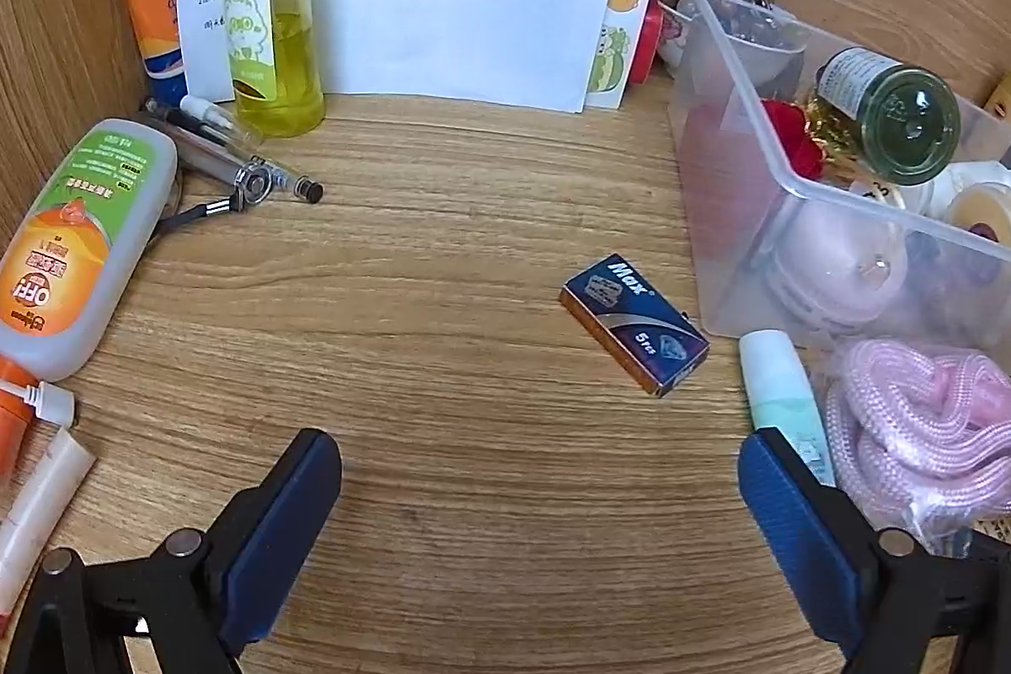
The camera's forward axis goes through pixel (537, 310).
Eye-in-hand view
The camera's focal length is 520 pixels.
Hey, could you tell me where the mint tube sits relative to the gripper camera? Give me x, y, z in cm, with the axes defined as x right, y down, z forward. [7.7, 3.1, 15.3]
